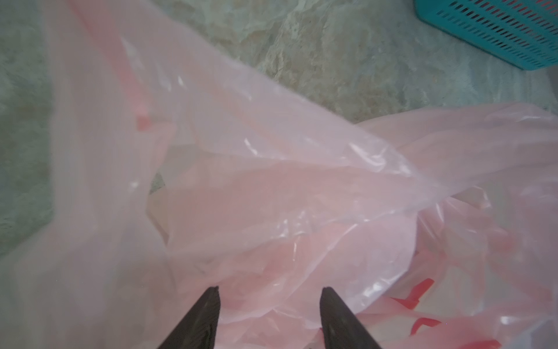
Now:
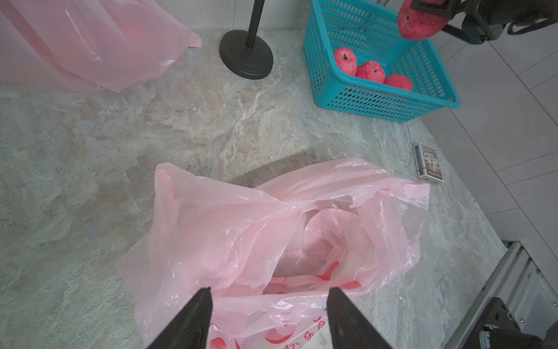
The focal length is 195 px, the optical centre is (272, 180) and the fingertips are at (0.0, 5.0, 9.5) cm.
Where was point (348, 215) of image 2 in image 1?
[464, 208]
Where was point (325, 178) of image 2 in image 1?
[488, 135]
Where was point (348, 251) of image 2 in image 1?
[448, 265]
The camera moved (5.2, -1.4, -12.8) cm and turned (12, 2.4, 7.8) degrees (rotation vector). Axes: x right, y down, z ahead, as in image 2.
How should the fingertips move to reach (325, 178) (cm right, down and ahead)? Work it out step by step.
Match in image 1: (488, 135)
Lens distortion: small
Without the rotation = (488, 135) rotated by (-12, -2.4, -7.8) degrees = (458, 152)
Parallax in x = 458 - 325 = 133 px
Pixels from centre = 458 - 272 = 186 px
Depth = (focal length * move right - pixels from centre * move ahead) / parallax = (195 * 5.2 - 186 * (-12.8)) / 133 = (1014 - (-2380.8)) / 133 = 3394.8 / 133 = 25.5 cm
Right of the camera = (x - centre x) * depth / focal length = (325 - 272) * 25.5 / 195 = 6.9 cm
Down from the camera = (y - centre y) * depth / focal length = (178 - 180) * 25.5 / 195 = -0.3 cm
From the fingertips = (right, down, depth) - fingertips = (6.9, -0.3, 25.5) - (0.0, 5.0, 9.5) = (6.9, -5.3, 16.0) cm
Between the fingers? no
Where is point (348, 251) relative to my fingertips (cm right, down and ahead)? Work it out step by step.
Match in image 1: (448, 265)
Lens distortion: small
Without the rotation = (448, 265) rotated by (-12, -2.4, -7.8) degrees = (465, 287)
Parallax in x = 465 - 348 = 117 px
Pixels from centre = 465 - 272 = 193 px
Depth = (focal length * move right - pixels from centre * move ahead) / parallax = (195 * 5.2 - 193 * (-12.8)) / 117 = (1014 - (-2470.4)) / 117 = 3484.4 / 117 = 29.8 cm
Right of the camera ~ 11.6 cm
Down from the camera ~ 10.0 cm
From the fingertips = (right, down, depth) - fingertips = (11.6, 10.0, 29.8) - (0.0, 5.0, 9.5) = (11.6, 5.0, 20.3) cm
Between the fingers? no
